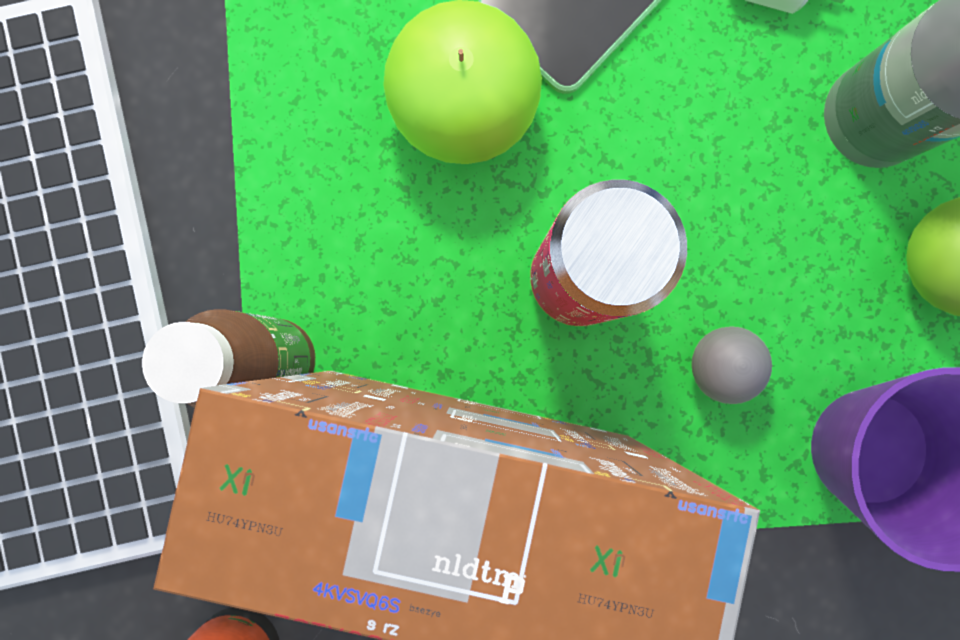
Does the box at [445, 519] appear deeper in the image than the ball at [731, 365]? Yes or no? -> No
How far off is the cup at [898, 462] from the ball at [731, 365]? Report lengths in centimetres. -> Roughly 11.7 cm.
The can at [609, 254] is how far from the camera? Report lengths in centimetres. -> Maybe 31.9 cm.
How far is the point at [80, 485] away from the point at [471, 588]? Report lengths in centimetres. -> 28.3 cm or so.
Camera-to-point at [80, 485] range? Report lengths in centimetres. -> That's 43.3 cm.
